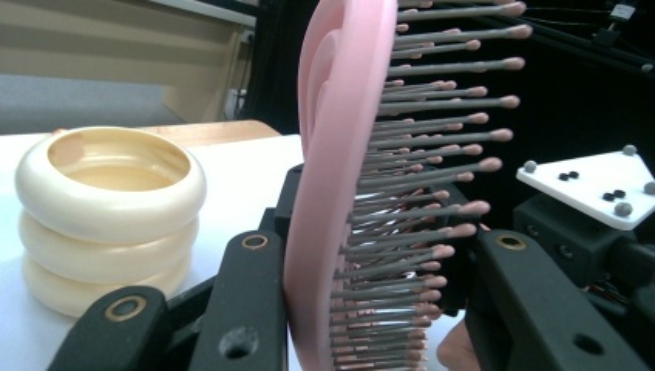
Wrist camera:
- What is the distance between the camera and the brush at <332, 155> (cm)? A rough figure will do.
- 6 cm or so.
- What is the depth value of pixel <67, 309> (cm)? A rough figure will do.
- It's 21 cm away.
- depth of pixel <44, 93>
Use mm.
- I'd estimate 1721 mm.
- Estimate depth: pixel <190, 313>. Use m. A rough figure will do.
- Pixel <190, 313> sits about 0.07 m away.
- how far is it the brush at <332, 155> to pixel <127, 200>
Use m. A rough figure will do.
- My estimate is 0.17 m.
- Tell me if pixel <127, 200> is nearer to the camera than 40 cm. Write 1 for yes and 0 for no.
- 1
